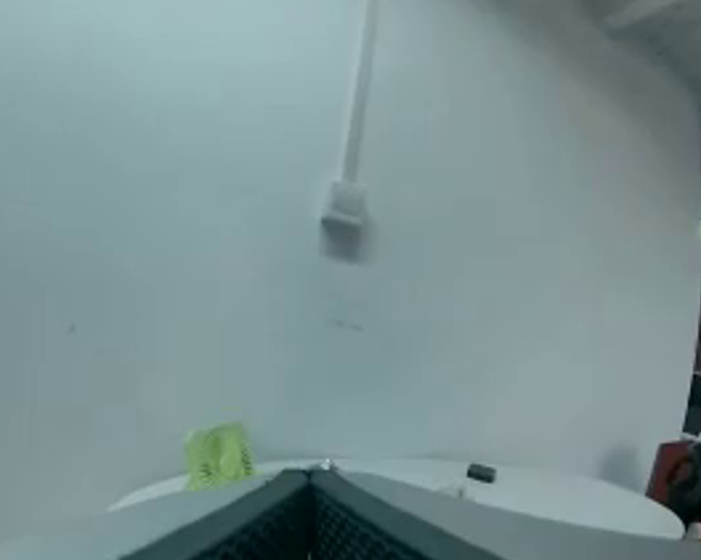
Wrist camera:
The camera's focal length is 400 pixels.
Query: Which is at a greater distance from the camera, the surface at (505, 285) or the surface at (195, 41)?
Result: the surface at (505, 285)
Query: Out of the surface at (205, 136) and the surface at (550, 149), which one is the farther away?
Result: the surface at (550, 149)
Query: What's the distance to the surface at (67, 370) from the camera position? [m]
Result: 0.678 metres
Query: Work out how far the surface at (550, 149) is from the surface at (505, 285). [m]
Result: 0.492 metres
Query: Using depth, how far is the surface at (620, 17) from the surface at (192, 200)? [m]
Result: 1.795 metres
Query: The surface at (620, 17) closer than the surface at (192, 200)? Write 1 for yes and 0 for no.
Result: 0
